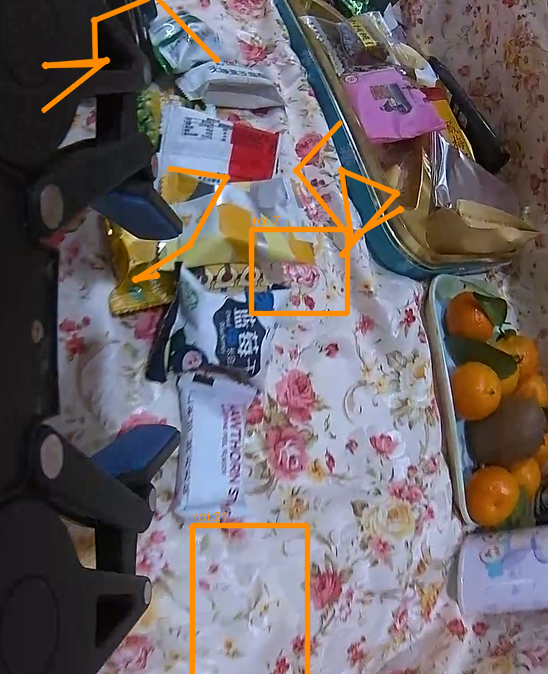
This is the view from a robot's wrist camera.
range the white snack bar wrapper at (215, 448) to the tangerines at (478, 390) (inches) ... 7.3
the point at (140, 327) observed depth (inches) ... 7.4
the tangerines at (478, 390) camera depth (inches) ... 10.4
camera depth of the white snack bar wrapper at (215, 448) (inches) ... 7.0
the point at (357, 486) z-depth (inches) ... 9.0
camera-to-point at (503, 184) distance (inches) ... 13.1
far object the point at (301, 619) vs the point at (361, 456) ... point at (361, 456)
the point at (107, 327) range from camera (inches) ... 7.1
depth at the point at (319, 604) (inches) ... 7.7
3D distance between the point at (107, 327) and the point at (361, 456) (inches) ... 6.1
